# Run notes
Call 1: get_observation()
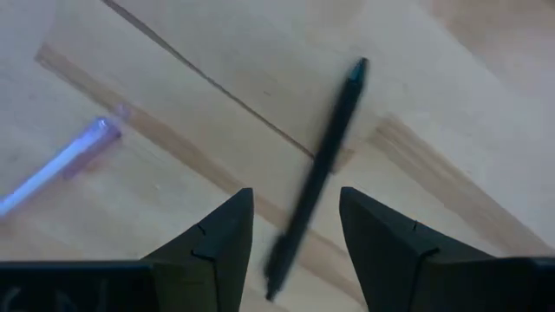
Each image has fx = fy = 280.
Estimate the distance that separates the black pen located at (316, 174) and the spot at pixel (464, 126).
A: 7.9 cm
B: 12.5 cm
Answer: A
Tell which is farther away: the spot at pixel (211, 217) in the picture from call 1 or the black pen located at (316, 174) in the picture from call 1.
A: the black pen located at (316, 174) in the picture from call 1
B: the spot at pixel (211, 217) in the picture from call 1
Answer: A
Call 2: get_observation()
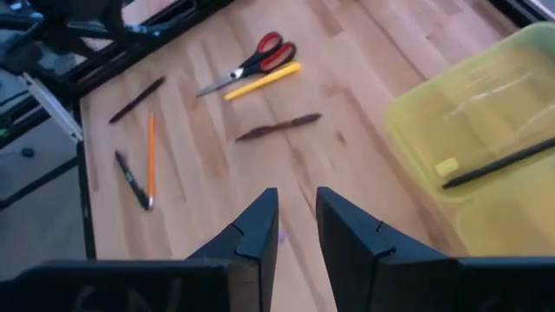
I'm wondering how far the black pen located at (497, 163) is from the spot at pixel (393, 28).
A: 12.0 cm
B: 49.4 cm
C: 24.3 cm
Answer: C
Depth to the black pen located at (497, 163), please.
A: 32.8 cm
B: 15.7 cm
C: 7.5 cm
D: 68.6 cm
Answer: A
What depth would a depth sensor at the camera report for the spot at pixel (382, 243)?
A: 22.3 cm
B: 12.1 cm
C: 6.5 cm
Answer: C
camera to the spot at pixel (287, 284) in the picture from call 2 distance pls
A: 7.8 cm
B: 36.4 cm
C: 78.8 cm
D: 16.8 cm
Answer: B
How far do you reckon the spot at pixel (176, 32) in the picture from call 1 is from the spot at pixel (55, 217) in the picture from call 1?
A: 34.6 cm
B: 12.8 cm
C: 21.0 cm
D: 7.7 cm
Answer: B
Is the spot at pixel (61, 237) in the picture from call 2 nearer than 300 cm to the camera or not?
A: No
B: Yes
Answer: B
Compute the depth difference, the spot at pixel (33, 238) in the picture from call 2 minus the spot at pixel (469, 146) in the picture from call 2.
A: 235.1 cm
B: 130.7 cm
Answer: B
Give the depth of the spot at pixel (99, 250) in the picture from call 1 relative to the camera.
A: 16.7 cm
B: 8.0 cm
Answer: A
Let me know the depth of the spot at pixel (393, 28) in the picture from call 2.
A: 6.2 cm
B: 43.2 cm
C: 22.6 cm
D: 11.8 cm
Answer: B
